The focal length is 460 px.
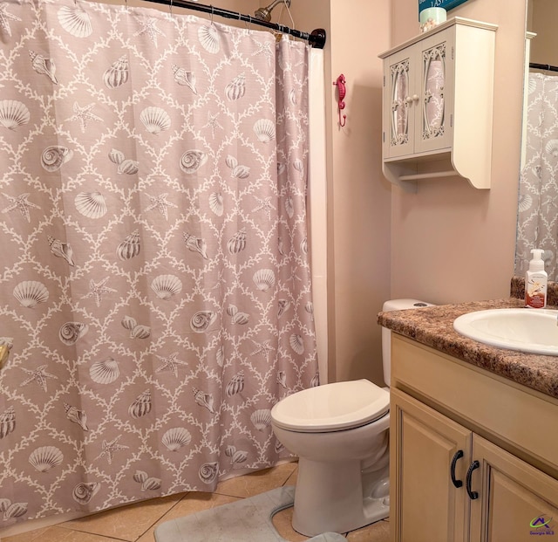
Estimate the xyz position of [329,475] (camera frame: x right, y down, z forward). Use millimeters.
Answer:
(186, 756, 1713)

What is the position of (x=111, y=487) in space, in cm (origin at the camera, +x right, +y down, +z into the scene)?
(-67, 87, 186)

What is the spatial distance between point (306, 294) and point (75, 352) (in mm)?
977

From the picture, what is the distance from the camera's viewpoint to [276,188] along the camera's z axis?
6.70 ft

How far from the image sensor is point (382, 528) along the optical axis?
177 cm

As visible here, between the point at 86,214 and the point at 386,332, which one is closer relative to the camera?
the point at 86,214

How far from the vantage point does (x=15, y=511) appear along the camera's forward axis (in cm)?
175

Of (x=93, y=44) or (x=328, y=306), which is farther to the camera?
(x=328, y=306)

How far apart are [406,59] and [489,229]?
2.33 ft

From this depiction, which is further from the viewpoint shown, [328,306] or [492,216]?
[328,306]

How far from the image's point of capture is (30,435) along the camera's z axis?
5.68 ft

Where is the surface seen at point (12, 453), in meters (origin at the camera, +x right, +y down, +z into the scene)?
(-0.99, 0.68, 1.72)

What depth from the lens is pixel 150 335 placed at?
6.04 ft

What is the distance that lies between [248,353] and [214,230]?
22.5 inches

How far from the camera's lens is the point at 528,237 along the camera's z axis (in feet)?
5.05

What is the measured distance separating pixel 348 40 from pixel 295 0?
42 cm

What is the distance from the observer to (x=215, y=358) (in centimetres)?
192

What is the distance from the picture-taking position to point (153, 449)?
191 centimetres

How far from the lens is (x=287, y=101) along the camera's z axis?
1988 mm

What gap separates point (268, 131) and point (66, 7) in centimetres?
84

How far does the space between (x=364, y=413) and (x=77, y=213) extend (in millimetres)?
1258
